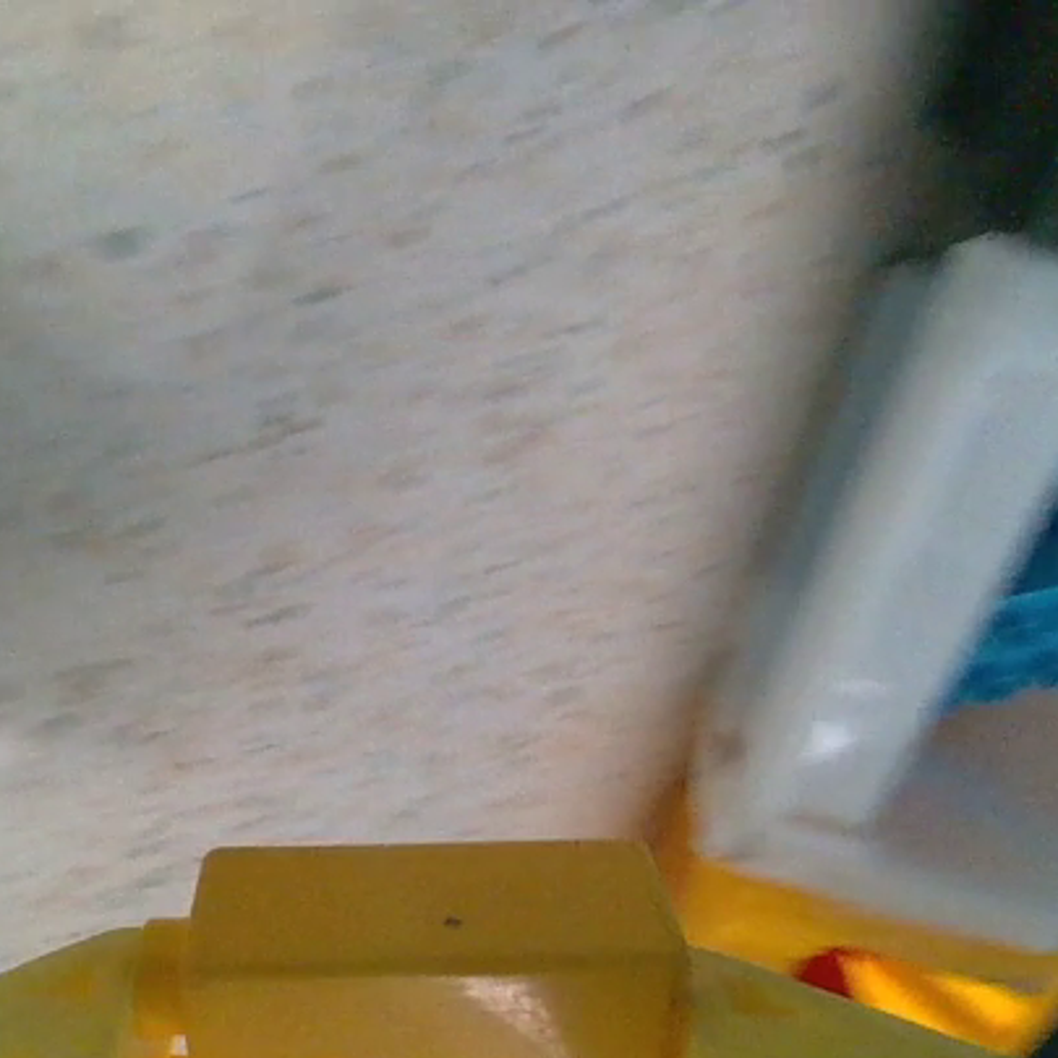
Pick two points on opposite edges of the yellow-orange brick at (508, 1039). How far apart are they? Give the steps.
Actual size: about 3.7 cm
Edge pixels: (190, 1047), (681, 1035)
Size in pixels = sqrt((681 - 190)^2 + (1047 - 1035)^2) = 491 px
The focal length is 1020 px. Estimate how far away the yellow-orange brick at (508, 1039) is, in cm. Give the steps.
Depth = focal length * actual size / size in pixels = 1020 * 3.7 / 491 = 7.7 cm
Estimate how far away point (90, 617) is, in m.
0.117
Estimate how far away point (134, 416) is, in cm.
10.7
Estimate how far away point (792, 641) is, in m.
0.168
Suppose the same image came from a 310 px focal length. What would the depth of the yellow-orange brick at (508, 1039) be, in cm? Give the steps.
Depth = focal length * actual size / size in pixels = 310 * 3.7 / 491 = 2.3 cm
